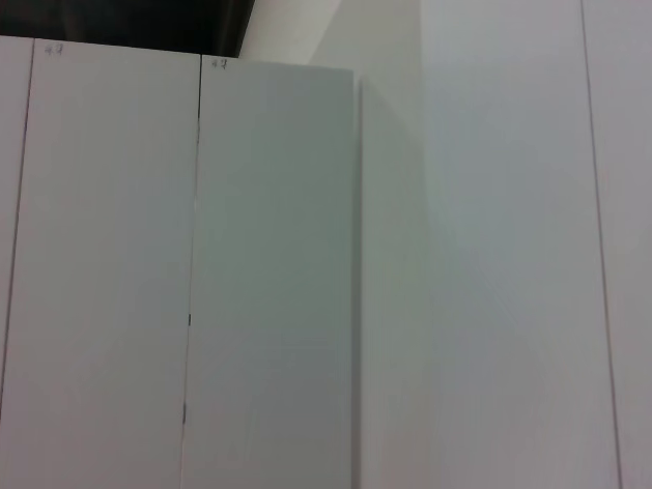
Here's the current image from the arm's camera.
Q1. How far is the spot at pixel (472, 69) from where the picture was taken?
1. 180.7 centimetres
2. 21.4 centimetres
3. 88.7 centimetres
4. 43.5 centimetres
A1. 3.

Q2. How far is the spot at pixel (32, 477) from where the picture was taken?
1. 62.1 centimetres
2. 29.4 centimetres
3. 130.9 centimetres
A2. 3.

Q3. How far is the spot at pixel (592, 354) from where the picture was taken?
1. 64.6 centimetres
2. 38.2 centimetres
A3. 1.

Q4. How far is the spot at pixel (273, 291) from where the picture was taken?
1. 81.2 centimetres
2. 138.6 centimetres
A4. 2.

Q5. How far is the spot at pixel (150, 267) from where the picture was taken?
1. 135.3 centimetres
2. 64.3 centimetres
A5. 1.

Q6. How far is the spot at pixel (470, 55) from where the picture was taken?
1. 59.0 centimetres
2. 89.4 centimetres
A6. 2.

